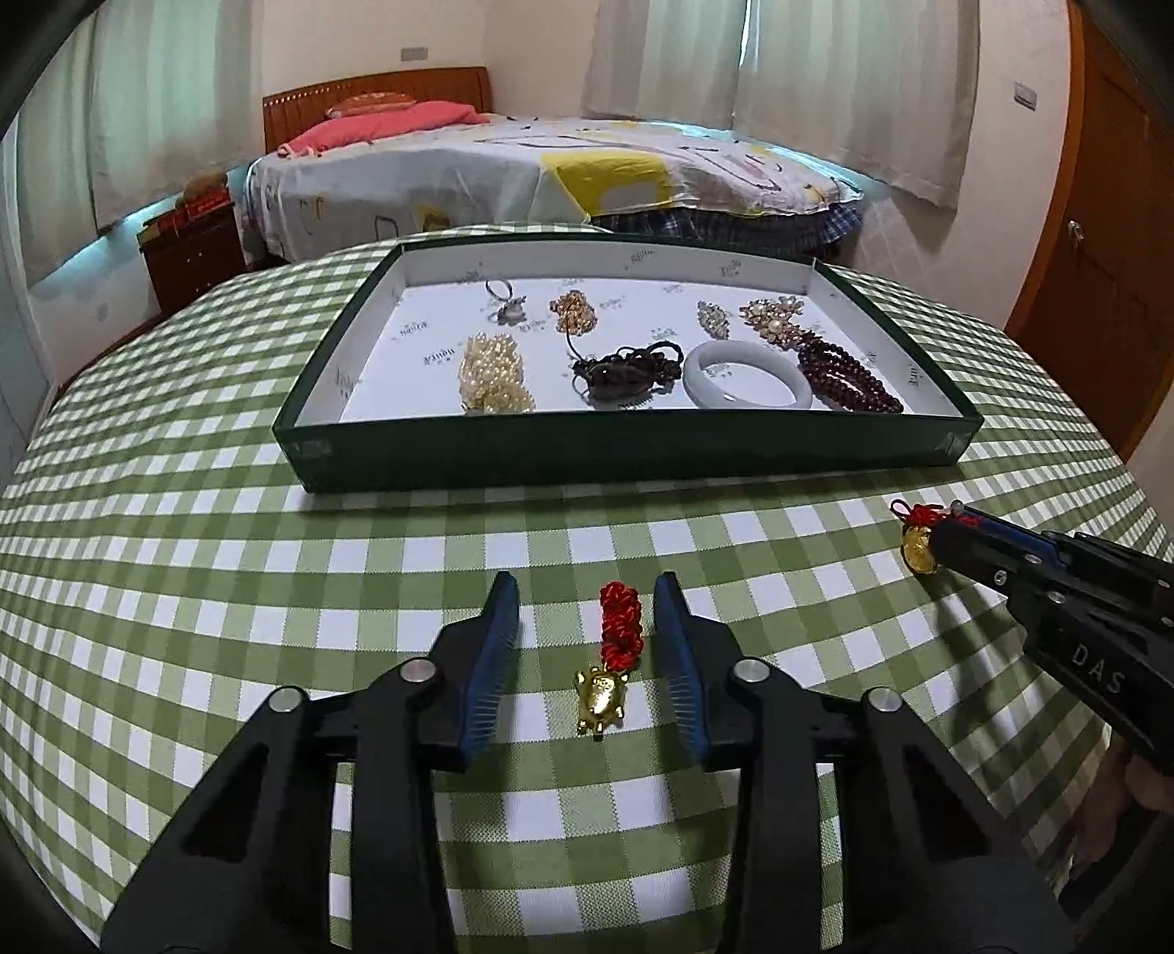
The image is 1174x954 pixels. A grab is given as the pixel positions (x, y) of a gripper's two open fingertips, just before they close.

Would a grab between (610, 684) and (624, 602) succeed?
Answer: No

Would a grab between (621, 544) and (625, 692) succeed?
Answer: No

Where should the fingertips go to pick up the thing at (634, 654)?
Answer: [[555, 628], [679, 649]]

